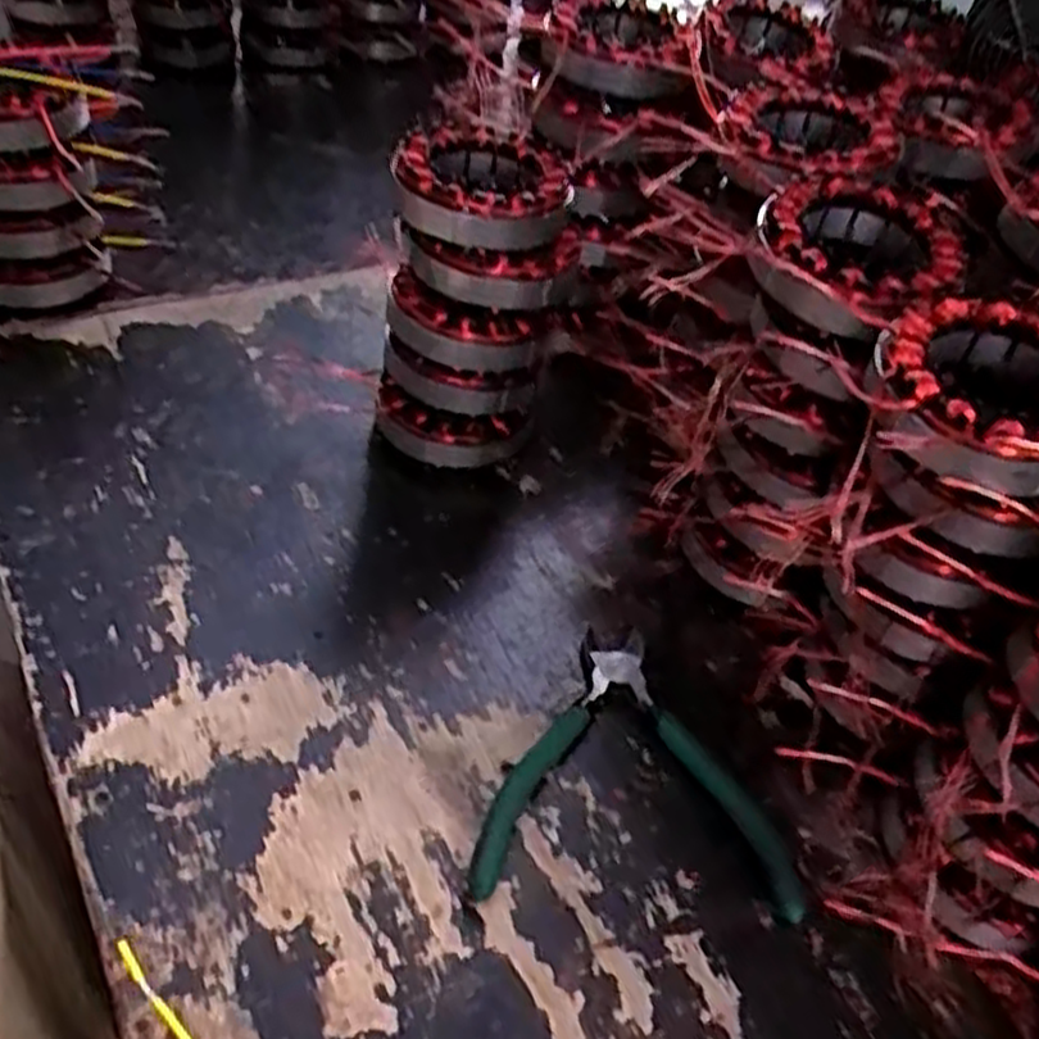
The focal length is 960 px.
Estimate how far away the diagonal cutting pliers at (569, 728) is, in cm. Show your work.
Opposite edges: (466, 888), (803, 888)
Physical size across the line of sight ≈ 14.9 cm
Size in the image = 803 − 466 = 337 px
Distance = focal length × physical size ÷ size in the image = 960 × 14.9 ÷ 337 = 42.4 cm
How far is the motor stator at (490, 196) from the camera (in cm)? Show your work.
Opposite edges: (393, 179), (569, 199)
Physical size across the line of sight ≈ 8.8 cm
Size in the image = √((569 − 393)² + (199 − 179)²) = 177 px
Distance = focal length × physical size ÷ size in the image = 960 × 8.8 ÷ 177 = 47.7 cm
